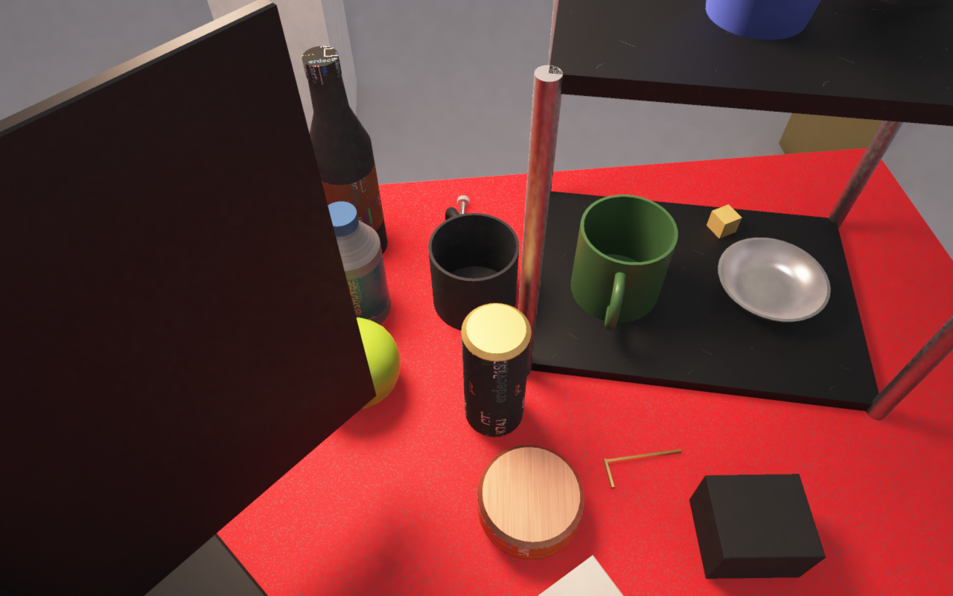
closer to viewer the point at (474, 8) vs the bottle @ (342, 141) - The bottle @ (342, 141).
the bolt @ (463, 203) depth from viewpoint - 76.2 cm.
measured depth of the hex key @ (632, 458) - 58.0 cm.
